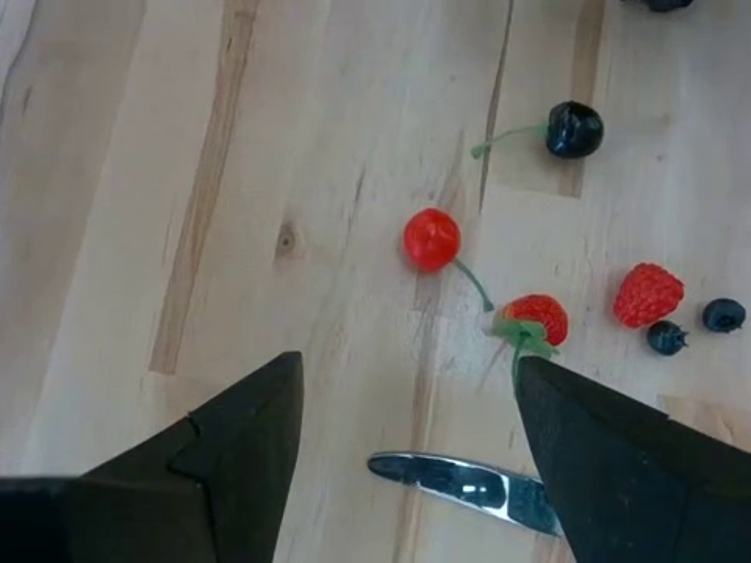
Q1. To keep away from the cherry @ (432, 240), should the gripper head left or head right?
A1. left

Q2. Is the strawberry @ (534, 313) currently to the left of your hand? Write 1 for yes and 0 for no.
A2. 0

